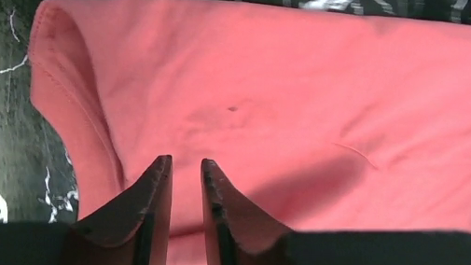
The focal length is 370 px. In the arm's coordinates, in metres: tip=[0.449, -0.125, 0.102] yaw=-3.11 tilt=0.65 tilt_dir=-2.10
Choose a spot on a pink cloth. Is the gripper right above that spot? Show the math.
Pink cloth: pixel (345, 121)
Going straight down, the gripper lands at: (136, 108)
Offset right in the image ≈ 0.162 m
Offset up in the image ≈ -0.026 m
Image right, in the arm's axes = (cos(yaw), sin(yaw)) = (cos(-3.11), sin(-3.11)) = (-1.000, -0.032)
Image up, in the arm's axes = (-sin(yaw), cos(yaw)) = (0.032, -1.000)
Move = offset right · image right + offset up · image up = 0.162 · (-1.000, -0.032) + (-0.026) · (0.032, -1.000) = (-0.163, 0.021) m
New position = tip + move = (0.449, -0.125) + (-0.163, 0.021) = (0.286, -0.104) m
Distance to move = √((-0.163)² + 0.021²) = 0.164 m
Lined up (within 0.02 m)? 0.164 ≥ 0.02, so no
